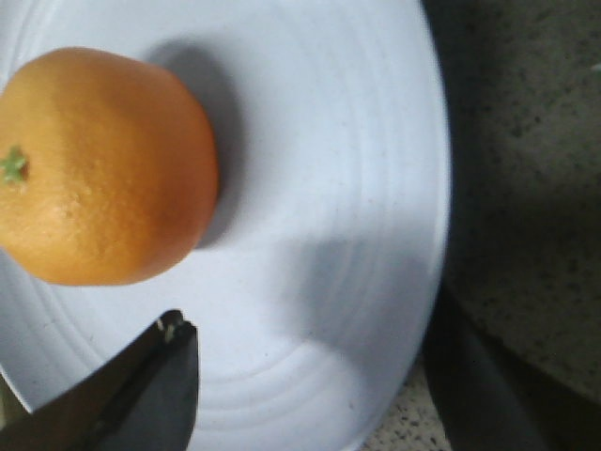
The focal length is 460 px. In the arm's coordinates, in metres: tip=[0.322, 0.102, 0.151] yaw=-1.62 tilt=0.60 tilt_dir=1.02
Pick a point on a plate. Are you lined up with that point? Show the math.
Plate: at (307, 286)
Going straight down, the gripper lands at: (350, 315)
Offset right in the image ≈ -0.019 m
Offset up in the image ≈ 0.005 m
Image right, in the arm's axes = (cos(yaw), sin(yaw)) = (cos(-1.62), sin(-1.62)) = (-0.049, -0.999)
Image up, in the arm's axes = (-sin(yaw), cos(yaw)) = (0.999, -0.049)
Move = offset right × image right + offset up × image up = -0.019 × (-0.049, -0.999) + 0.005 × (0.999, -0.049) = (0.006, 0.019) m
New position = tip + move = (0.322, 0.102) + (0.006, 0.019) = (0.328, 0.121) m
Length of the move = √(0.006² + 0.019²) = 0.01992 m
Lined up (within 0.02 m)? 0.01992 < 0.02, so yes
